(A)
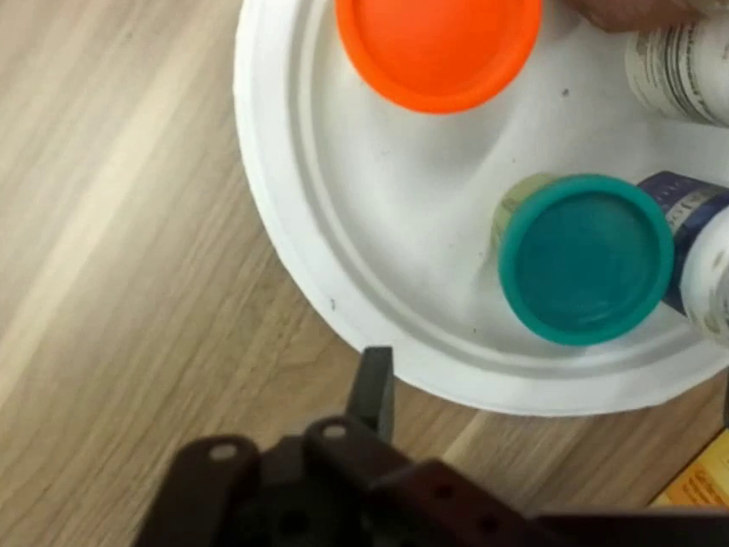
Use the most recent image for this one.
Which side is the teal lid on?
Right.
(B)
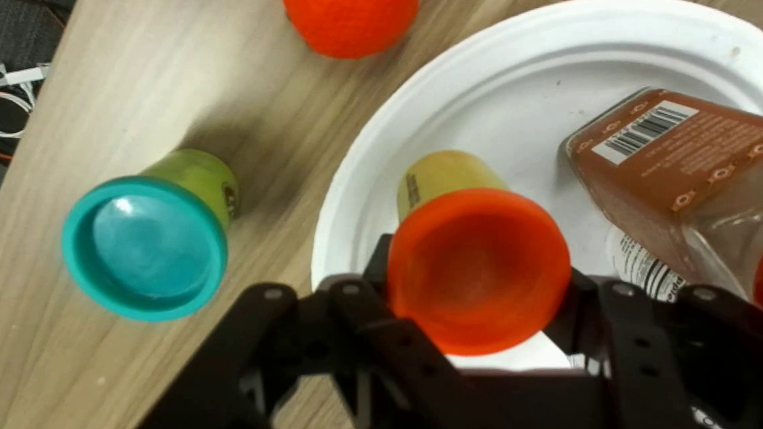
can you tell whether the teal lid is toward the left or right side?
Left.
